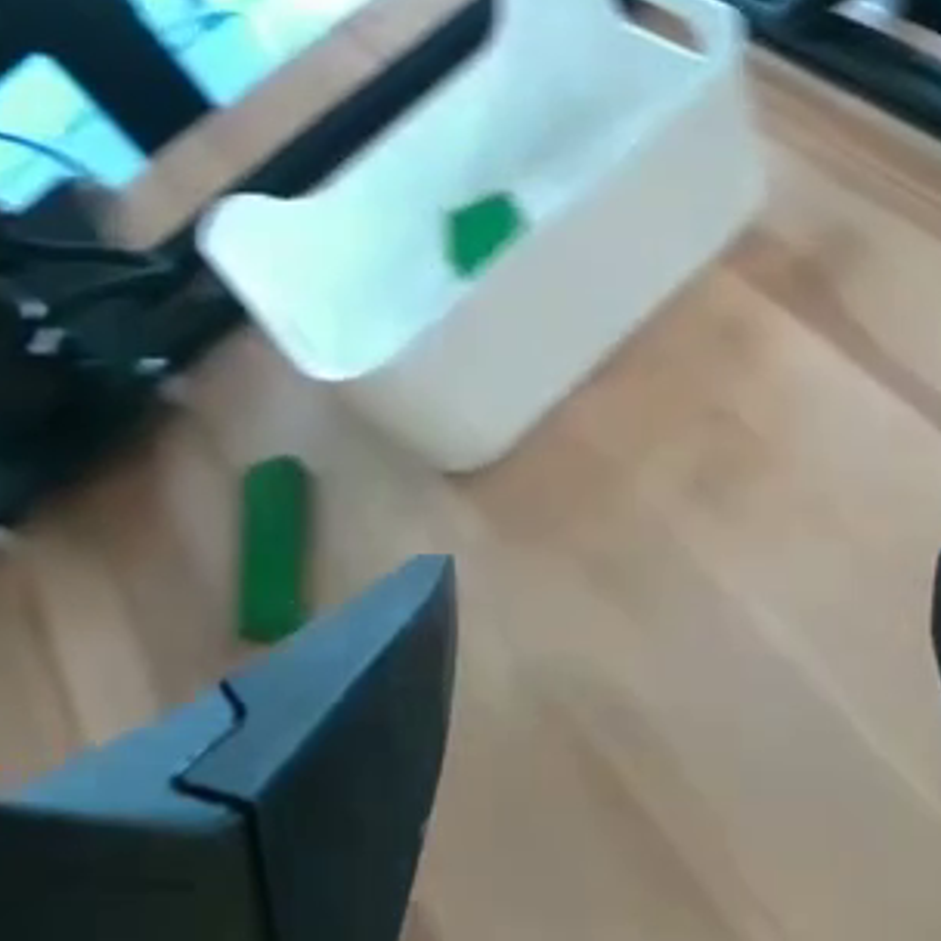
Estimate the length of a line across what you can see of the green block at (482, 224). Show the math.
Physical span ≈ 3.5 cm
Edges: (450, 255), (512, 198)
Span in pixels = sqrt((512 - 450)^2 + (255 - 198)^2) = 84 px
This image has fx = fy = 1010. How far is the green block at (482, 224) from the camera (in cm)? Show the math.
Distance from the camera = focal length * physical span / span in pixels = 1010 * 3.5 / 84 = 42.1 cm
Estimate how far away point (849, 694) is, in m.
0.297
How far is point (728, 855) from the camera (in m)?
0.285
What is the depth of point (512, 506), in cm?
37.7
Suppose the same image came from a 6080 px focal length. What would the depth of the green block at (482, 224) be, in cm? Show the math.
Distance from the camera = focal length * physical span / span in pixels = 6080 * 3.5 / 84 = 253.3 cm
